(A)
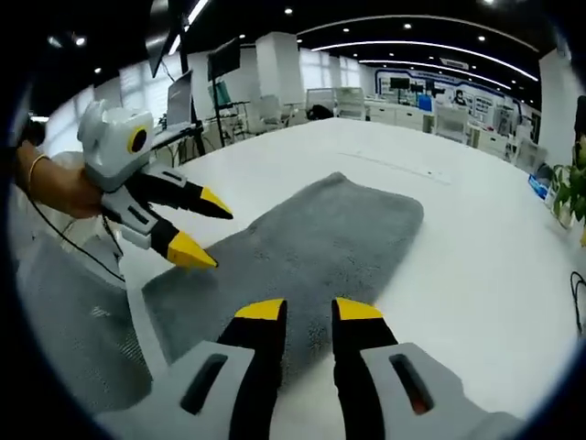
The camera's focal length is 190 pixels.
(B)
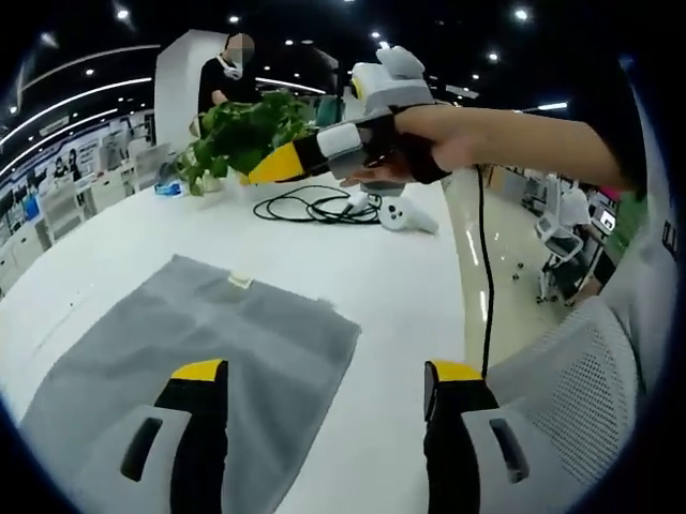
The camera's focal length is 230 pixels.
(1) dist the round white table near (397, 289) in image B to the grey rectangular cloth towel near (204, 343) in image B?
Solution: That's roughly 0.27 m.
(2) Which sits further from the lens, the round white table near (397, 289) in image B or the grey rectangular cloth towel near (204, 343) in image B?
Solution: The round white table is further away.
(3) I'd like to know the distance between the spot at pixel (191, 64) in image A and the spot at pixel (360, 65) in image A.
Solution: They're about 5.52 m apart.
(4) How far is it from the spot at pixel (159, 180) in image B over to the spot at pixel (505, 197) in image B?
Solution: I get 6.15 m.
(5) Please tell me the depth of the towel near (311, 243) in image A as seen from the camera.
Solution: It's roughly 0.22 m from the lens.
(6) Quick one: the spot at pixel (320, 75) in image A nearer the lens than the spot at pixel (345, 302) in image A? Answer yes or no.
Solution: No.
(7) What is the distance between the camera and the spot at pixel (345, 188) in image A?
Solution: Somewhere near 0.31 m.
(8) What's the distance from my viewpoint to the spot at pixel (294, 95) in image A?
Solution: It's about 4.00 m away.
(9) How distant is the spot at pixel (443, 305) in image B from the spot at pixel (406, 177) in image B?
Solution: Roughly 0.20 m in a straight line.
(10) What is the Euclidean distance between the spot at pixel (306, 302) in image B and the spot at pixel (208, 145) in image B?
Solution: Approximately 0.46 m.
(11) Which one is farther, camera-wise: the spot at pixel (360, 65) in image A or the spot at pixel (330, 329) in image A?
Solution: The spot at pixel (360, 65) in image A, it's more distant.
